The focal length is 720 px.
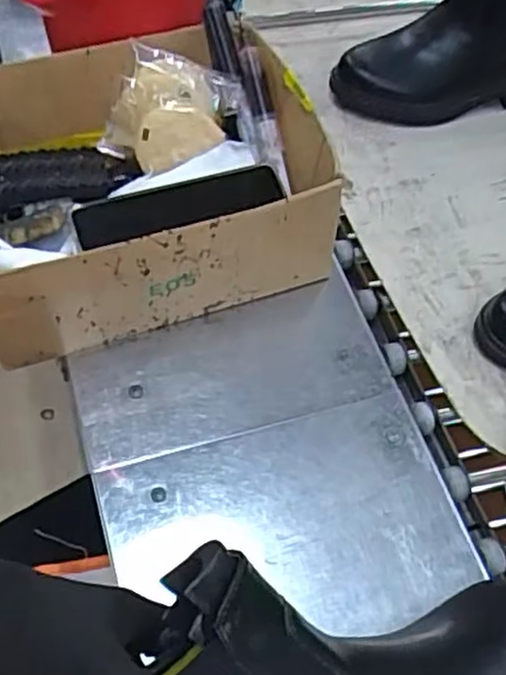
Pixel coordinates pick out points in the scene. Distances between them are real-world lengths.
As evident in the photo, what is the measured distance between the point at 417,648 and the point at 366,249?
1.218 ft

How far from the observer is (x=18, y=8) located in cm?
74.8

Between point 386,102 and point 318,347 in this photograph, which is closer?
point 318,347

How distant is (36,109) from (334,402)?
324mm

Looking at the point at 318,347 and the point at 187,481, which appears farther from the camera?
the point at 318,347

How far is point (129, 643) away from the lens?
0.286 metres

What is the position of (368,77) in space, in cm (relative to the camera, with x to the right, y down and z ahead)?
(11.4, -25.2, 72.1)

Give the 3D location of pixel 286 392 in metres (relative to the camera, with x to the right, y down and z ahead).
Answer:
(0.025, 0.041, 0.524)

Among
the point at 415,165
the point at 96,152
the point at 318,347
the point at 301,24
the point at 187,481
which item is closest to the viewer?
the point at 187,481

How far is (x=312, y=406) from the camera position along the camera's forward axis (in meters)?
0.519

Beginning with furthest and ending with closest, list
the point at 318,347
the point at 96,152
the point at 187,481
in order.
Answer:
the point at 96,152, the point at 318,347, the point at 187,481

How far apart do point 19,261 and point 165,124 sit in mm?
190

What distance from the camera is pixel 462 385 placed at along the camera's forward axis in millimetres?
568

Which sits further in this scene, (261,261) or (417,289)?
(417,289)

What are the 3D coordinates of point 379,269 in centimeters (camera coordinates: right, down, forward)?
(11.0, -5.9, 63.0)

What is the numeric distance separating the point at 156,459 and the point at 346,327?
17.6 centimetres

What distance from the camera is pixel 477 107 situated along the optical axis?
2.427 feet

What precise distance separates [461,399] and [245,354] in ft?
0.573

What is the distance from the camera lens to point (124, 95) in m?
0.576

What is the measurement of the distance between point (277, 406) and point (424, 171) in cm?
30.8

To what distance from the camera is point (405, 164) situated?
698 mm

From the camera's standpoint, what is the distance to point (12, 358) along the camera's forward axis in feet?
1.668

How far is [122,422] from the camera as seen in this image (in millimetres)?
508
